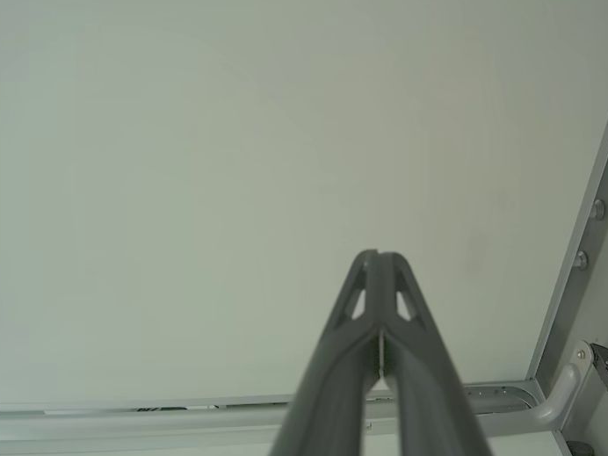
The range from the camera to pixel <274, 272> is 75 cm.
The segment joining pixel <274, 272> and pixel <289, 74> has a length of 33 cm.
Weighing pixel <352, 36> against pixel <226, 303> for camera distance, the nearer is pixel <352, 36>.
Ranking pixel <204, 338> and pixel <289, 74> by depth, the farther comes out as pixel <204, 338>.
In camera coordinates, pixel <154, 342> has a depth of 84 cm.
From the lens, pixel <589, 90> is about 57 cm away.
